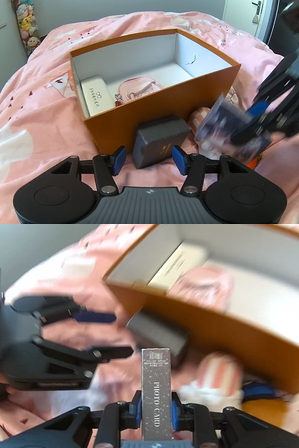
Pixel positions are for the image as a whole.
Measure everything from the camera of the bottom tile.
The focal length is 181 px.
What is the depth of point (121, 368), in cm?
23.7
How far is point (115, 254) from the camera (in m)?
0.30
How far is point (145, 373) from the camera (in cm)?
11.8
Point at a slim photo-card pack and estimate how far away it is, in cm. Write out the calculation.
Pixel: (156, 393)
Edges: (141, 394), (171, 394)
Size in pixels = 171 - 141 = 30 px
Actual size ≈ 1.9 cm
Depth = focal length × actual size / size in pixels = 181 × 1.9 / 30 = 11.5 cm
